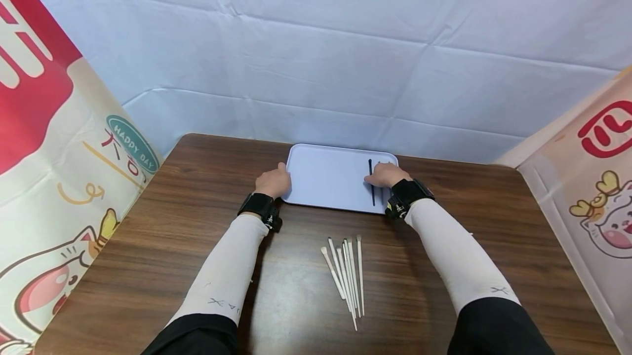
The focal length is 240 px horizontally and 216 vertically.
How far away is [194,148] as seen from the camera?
0.704m

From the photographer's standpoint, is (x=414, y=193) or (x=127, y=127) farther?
(x=127, y=127)

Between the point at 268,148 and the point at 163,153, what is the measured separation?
1.085ft

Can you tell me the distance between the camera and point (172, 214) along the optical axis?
56.0 cm

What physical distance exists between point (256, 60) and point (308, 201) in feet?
1.203

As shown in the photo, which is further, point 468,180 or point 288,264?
point 468,180

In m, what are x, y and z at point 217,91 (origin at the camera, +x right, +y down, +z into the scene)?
(-0.225, -0.232, 0.574)

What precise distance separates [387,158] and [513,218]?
339mm

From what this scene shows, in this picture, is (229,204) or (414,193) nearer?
(414,193)

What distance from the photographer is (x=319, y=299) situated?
451mm

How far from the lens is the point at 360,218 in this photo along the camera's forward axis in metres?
0.576

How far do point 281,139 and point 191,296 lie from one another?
0.509m

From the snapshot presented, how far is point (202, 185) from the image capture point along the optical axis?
0.620 m

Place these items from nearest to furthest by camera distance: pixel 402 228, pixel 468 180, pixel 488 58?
pixel 488 58, pixel 402 228, pixel 468 180

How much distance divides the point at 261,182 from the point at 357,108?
12.03 inches

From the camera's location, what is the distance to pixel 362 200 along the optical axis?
59.5 cm

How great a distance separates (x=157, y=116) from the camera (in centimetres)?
66.2

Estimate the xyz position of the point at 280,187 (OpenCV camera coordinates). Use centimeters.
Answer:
(-6.7, 2.5, 54.2)

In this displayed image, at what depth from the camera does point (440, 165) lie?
0.680m

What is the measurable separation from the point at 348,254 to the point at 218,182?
387mm

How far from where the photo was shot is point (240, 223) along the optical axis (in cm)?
43.3

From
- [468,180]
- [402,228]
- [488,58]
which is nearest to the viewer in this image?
[488,58]

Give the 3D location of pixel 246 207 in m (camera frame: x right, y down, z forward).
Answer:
(-0.126, 0.068, 0.466)
